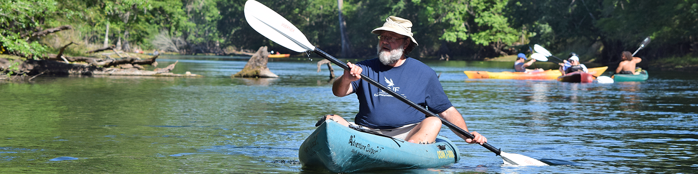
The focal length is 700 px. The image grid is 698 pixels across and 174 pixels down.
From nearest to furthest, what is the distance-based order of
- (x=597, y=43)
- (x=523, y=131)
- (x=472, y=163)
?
1. (x=472, y=163)
2. (x=523, y=131)
3. (x=597, y=43)

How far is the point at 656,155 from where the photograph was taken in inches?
308

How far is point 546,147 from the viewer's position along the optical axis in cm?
863

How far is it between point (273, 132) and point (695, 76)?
25796 millimetres

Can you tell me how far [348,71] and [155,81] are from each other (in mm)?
19194

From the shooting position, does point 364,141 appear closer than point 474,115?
Yes

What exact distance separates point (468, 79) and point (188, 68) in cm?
1772

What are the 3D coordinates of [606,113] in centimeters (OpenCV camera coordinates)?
(501, 51, 1359)

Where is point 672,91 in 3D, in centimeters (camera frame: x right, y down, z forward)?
(937, 13, 2023)

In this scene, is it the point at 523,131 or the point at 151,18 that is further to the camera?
the point at 151,18

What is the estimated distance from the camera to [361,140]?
19.1ft

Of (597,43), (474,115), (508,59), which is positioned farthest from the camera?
(508,59)

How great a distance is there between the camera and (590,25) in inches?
2015

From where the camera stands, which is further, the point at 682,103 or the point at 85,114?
the point at 682,103

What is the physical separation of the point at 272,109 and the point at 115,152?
628 cm

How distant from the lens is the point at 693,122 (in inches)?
460

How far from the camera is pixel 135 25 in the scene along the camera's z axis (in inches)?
1436

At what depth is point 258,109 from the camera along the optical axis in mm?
13680

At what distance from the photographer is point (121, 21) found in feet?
103

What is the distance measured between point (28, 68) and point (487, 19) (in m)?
46.1

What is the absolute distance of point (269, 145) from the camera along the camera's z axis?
27.9ft

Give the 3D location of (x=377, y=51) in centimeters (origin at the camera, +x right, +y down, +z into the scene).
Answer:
(26, -33, 641)

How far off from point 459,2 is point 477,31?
5261 mm
